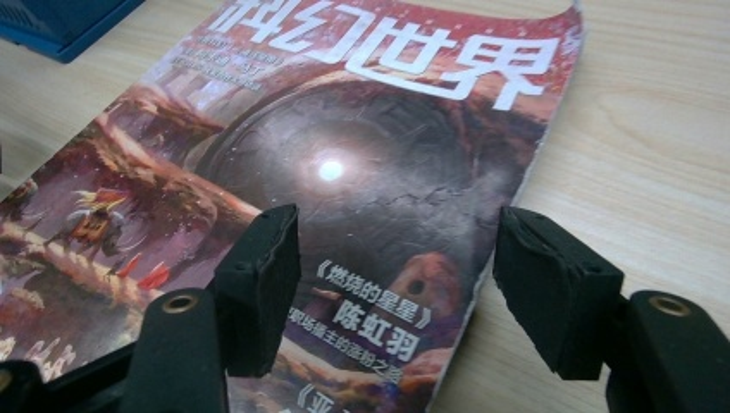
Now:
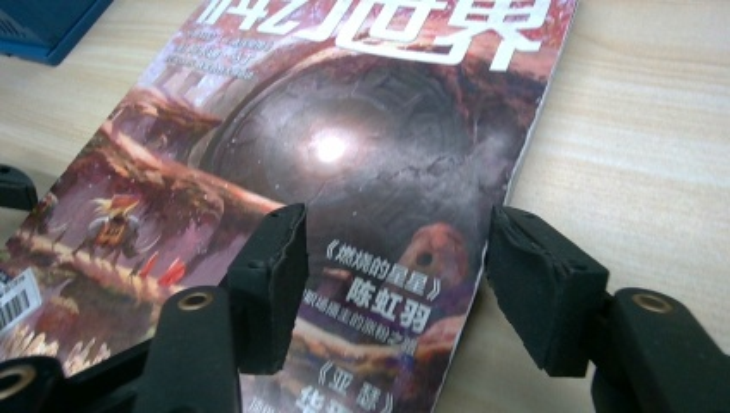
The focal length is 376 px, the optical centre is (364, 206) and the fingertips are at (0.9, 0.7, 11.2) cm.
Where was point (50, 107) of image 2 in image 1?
[53, 107]
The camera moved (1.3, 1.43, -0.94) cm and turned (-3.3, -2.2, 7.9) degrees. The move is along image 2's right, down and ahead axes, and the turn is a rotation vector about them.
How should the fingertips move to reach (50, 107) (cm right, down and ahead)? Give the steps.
Match in image 1: (53, 107)
Lens distortion: small
With the camera's turn undone = (53, 107) rotated by (3.3, 2.2, -7.9) degrees = (61, 129)
Disparity in y = 129 − 107 = 22 px
Pixels from centre = 129 − 206 = -77 px
Depth = (focal length × move down − pixels from centre × move ahead) ÷ disparity = (376 × 1.43 − (-77) × (-0.94)) ÷ 22 = (537.68 − 72.38) ÷ 22 = 465.3 ÷ 22 = 21.2 cm
Right of the camera ≈ -17.9 cm
Down from the camera ≈ -5.6 cm
From the fingertips = (right, down, depth) − fingertips = (-17.9, -5.6, 21.2) − (0.9, 0.7, 11.2) = (-18.8, -6.3, 10.0) cm
If I closed now, would that point be between the fingertips? no
